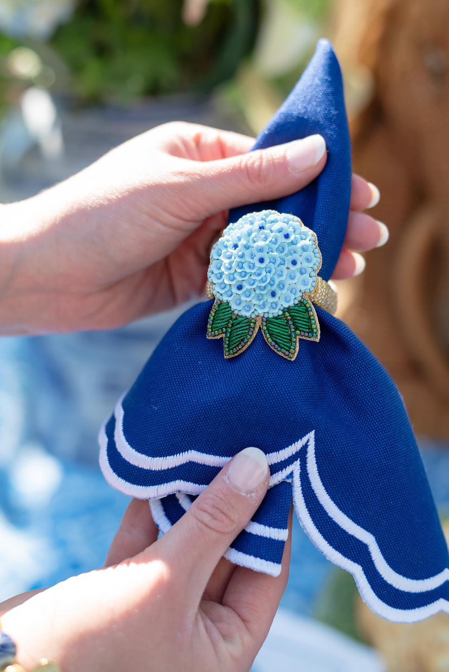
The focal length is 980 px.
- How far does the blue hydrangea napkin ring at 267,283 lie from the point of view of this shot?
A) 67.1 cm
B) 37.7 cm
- B
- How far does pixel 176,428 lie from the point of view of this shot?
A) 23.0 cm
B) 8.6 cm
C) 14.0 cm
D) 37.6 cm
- D
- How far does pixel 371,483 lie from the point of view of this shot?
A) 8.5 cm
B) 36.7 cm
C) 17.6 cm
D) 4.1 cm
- B
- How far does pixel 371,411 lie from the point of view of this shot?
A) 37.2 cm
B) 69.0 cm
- A
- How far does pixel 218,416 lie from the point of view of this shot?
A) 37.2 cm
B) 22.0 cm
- A
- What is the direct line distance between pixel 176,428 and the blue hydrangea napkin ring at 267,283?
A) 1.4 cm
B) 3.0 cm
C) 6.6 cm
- C
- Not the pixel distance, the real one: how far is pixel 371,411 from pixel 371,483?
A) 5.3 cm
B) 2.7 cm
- B
